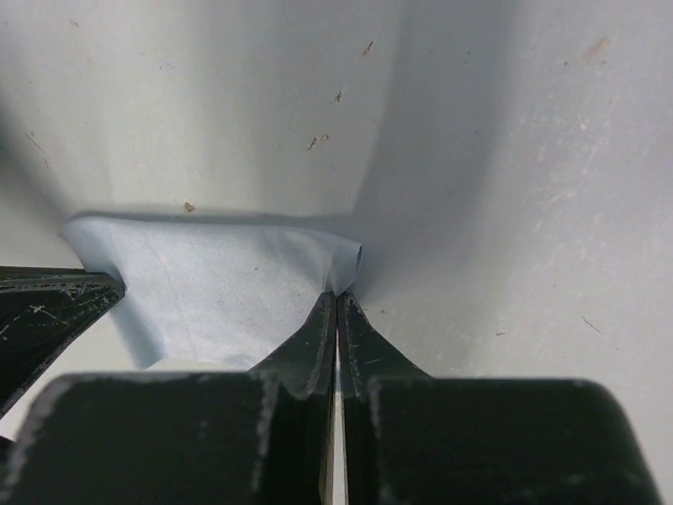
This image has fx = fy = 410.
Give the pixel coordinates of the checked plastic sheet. I'd need a view that shows the checked plastic sheet, and this one doesn't.
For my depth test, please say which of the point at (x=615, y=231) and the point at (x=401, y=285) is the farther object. The point at (x=401, y=285).
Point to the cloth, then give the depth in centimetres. (x=211, y=285), 16.8 cm
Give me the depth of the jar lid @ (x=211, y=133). No jar lid in view, so I can't say.
